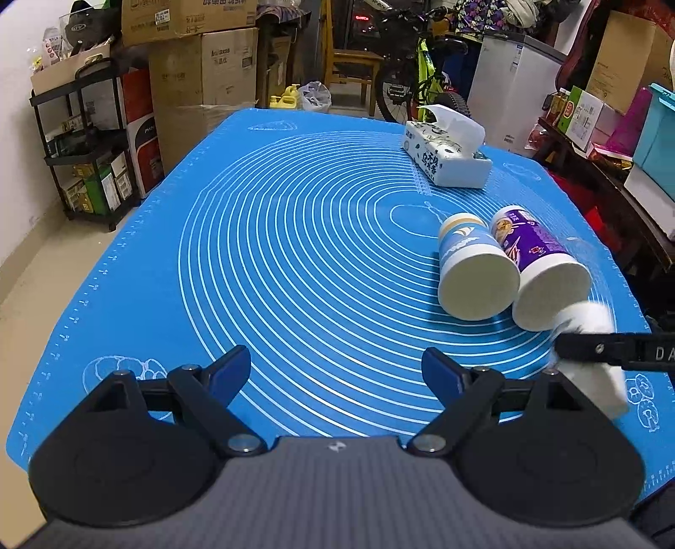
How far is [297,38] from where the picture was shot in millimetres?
1466

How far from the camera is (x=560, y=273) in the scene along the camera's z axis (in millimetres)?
209

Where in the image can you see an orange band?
(460, 224)

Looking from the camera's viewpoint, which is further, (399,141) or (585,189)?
(585,189)

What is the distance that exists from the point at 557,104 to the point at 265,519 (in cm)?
150.0

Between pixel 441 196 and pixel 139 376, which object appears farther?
pixel 441 196

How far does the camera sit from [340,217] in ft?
1.09

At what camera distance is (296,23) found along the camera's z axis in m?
1.24

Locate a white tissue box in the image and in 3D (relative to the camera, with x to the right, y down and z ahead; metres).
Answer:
[447,156], at (0.144, -0.159, 0.380)

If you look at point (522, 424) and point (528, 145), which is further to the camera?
point (528, 145)

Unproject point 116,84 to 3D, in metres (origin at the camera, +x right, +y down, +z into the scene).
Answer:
(-0.734, -0.634, 0.697)

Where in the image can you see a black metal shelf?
(79, 158)

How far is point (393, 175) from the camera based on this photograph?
0.42 meters

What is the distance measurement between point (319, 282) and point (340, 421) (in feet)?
0.39

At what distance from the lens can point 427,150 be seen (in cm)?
41.5

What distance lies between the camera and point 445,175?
397 millimetres

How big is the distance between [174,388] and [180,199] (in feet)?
1.03

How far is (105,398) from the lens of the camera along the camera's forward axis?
0.229 feet

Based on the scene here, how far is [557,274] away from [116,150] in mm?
1269

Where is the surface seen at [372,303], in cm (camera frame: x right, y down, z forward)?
(2.7, 2.2, 25.7)
